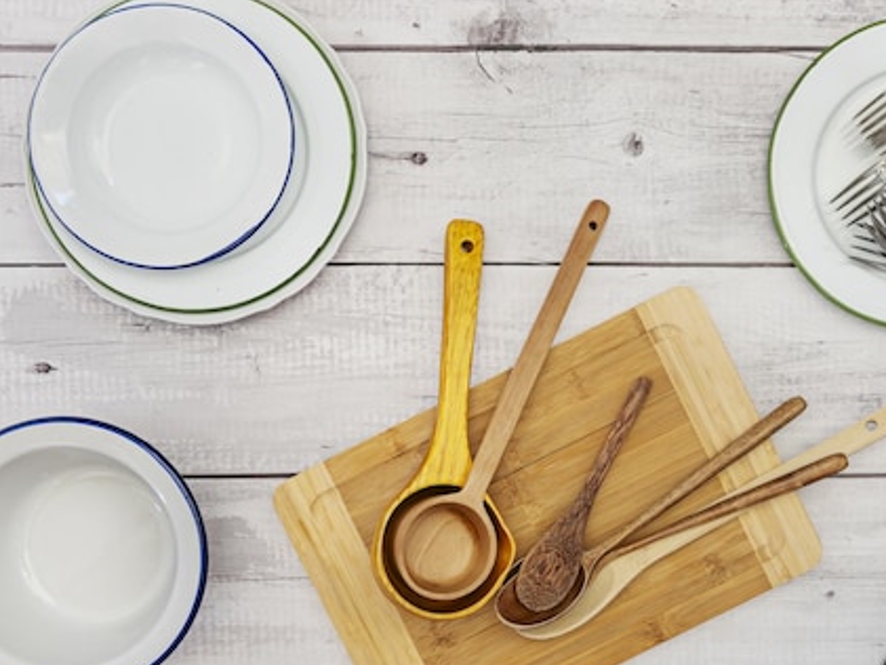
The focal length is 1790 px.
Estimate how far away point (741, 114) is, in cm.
114.9
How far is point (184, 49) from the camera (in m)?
1.103
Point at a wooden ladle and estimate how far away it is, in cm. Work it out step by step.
Position in the image: (506, 415)
Opposite edges: (409, 558), (602, 205)
Size in pixels = sqrt((602 - 409)^2 + (558 - 205)^2) = 402 px
Actual size ≈ 25.4 cm
Distance from the camera = focal length * actual size / size in pixels = 1790 * 25.4 / 402 = 113.1 cm
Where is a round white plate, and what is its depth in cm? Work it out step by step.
Position in the image: (299, 205)
Opposite edges: (182, 323), (325, 49)
Size in pixels = sqrt((325 - 182)^2 + (323 - 49)^2) = 309 px
Actual size ≈ 19.2 cm
Distance from the camera = focal length * actual size / size in pixels = 1790 * 19.2 / 309 = 111.2 cm
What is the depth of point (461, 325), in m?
1.133
